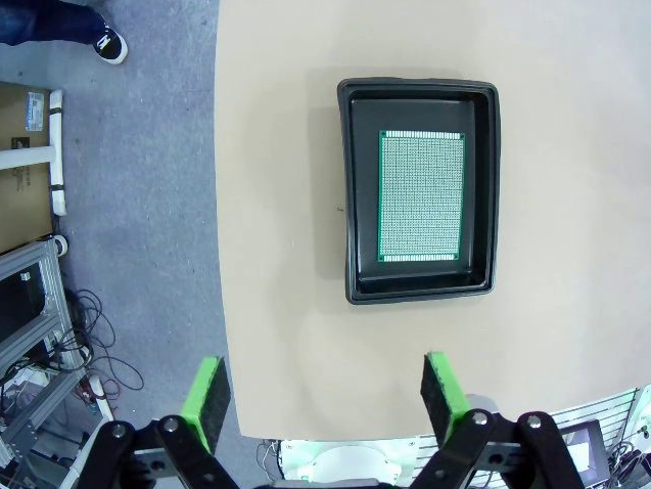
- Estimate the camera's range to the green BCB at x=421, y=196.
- Approximately 0.325 meters
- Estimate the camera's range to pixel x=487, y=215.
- Approximately 0.304 meters
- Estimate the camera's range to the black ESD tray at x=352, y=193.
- Approximately 0.292 meters
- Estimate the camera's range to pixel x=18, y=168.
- Approximately 0.965 meters
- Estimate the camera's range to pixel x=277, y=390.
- Approximately 0.379 meters
